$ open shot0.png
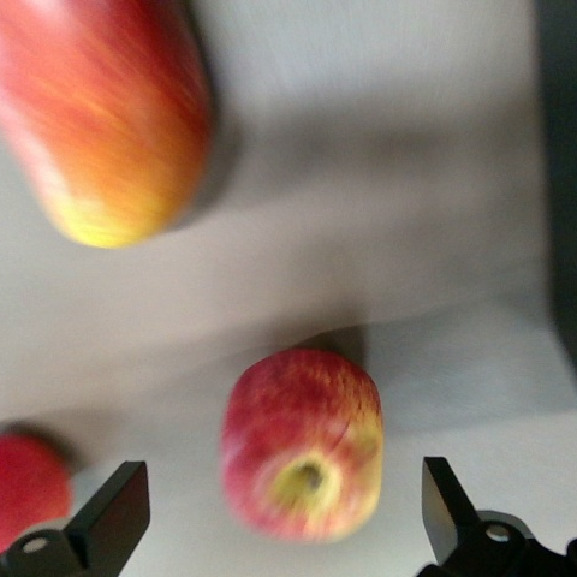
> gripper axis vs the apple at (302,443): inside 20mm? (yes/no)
Yes
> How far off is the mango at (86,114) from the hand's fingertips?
127mm.
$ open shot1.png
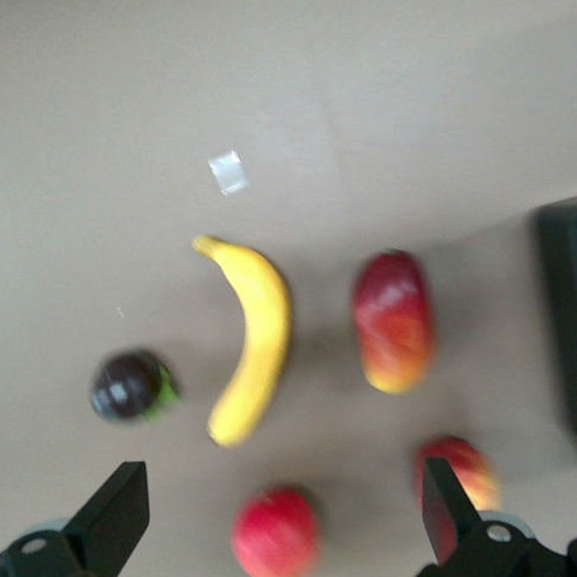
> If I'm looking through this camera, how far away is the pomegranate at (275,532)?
Looks like 410mm.
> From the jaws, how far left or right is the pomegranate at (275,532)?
That's 27mm to the left.
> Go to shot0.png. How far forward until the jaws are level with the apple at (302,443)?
5mm ahead.
